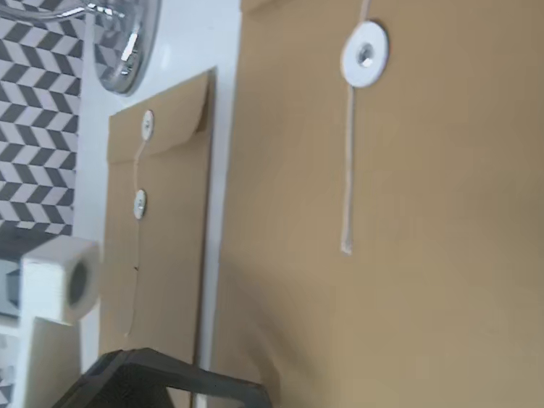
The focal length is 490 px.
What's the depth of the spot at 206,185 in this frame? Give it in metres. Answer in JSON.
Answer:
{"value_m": 0.318}
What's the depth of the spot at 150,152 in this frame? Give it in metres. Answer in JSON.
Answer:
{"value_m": 0.398}
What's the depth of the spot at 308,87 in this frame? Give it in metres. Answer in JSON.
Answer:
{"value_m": 0.238}
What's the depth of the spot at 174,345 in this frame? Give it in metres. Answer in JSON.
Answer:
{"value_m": 0.335}
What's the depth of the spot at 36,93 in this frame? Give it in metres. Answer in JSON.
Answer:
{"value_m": 0.670}
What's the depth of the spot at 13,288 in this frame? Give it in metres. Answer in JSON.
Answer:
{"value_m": 0.200}
